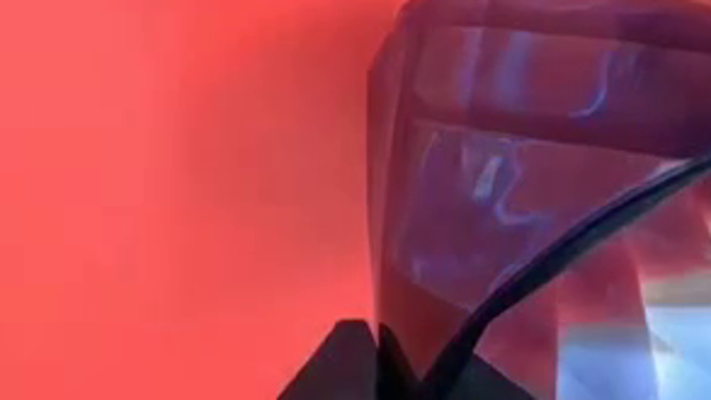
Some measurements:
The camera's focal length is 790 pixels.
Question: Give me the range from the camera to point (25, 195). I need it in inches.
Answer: 7.7 inches

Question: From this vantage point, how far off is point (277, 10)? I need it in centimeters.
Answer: 19.1 centimeters

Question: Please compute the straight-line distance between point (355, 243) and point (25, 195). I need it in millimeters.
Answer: 88 millimeters

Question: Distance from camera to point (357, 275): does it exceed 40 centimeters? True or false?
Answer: False

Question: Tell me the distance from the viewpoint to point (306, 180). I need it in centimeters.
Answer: 21.0 centimeters

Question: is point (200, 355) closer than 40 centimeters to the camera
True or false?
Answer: True

